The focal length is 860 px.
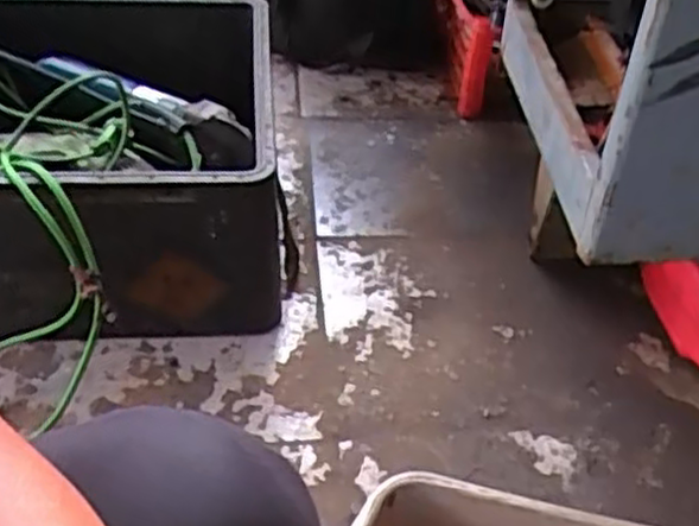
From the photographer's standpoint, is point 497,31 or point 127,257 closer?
point 127,257

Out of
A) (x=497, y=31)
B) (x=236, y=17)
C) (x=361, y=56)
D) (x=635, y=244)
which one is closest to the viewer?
(x=635, y=244)

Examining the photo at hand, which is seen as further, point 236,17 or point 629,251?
point 236,17

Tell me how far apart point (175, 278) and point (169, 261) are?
0.023m

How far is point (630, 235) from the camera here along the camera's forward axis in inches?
29.45

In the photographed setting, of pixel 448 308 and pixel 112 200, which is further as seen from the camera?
pixel 448 308

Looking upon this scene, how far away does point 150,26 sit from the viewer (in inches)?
37.84

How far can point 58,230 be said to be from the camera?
0.753 m

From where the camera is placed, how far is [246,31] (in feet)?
3.031

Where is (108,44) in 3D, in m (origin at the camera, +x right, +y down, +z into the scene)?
(-0.263, -0.239, 0.970)

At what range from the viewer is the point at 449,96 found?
1.191 meters

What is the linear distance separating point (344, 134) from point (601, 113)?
37.5cm

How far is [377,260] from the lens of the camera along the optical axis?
3.283 feet

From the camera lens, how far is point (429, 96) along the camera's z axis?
3.918 ft

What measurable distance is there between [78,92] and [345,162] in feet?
1.113

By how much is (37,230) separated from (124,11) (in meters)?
0.316

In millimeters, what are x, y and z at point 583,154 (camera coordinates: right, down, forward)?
(217, -100, 794)

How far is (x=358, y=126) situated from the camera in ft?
3.784

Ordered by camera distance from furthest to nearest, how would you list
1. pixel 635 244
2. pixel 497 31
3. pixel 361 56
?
pixel 361 56, pixel 497 31, pixel 635 244

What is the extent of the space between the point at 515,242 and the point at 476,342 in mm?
153

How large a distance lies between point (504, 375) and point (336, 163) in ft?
1.207

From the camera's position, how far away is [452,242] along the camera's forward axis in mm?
1012

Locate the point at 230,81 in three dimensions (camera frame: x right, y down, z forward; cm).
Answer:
(-12.6, -19.4, 93.8)
